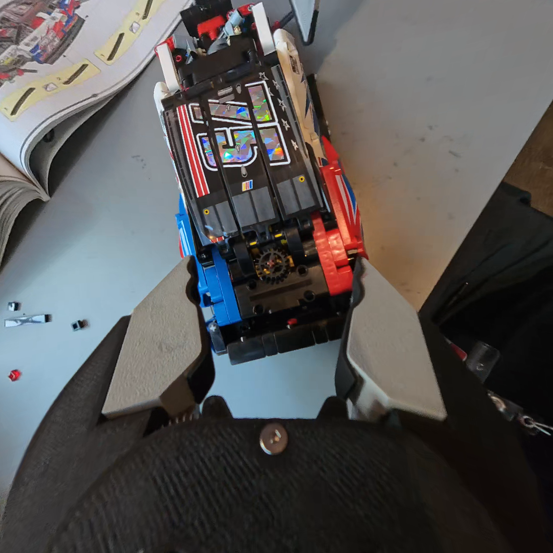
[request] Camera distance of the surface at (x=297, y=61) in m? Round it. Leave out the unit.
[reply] 0.15
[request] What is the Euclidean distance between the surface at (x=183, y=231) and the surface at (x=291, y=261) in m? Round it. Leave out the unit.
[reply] 0.07
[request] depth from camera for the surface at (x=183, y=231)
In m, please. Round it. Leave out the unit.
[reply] 0.15
